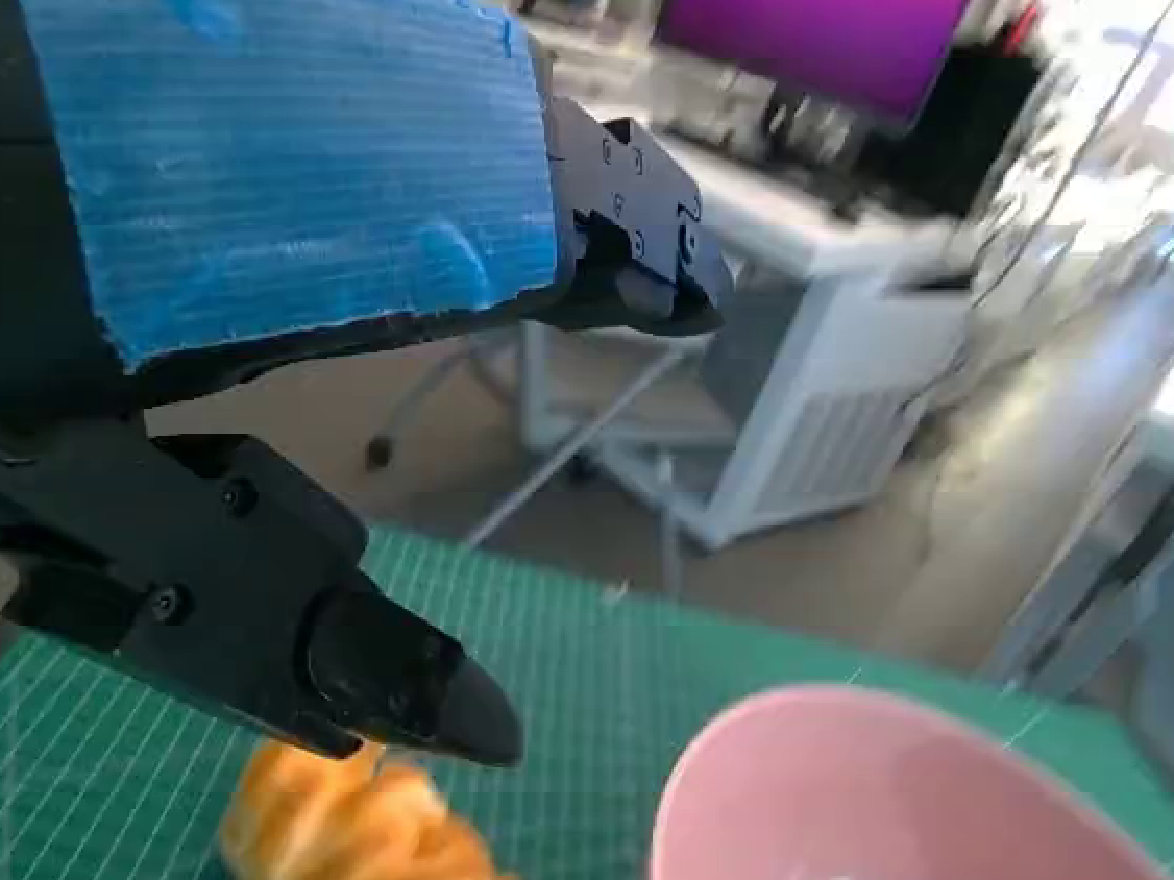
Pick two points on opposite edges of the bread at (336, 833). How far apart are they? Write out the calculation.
True size ≈ 8.3 cm
Opposite edges: (219, 833), (476, 833)
Size in pixels = 476 - 219 = 257 px
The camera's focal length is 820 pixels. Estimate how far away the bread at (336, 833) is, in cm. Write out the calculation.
Distance from the camera = focal length * true size / size in pixels = 820 * 8.3 / 257 = 26.5 cm
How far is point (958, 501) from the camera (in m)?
2.074
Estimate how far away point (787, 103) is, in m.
1.563
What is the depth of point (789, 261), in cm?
121.7
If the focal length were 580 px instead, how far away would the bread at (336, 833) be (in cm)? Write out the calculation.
Distance from the camera = focal length * true size / size in pixels = 580 * 8.3 / 257 = 18.7 cm
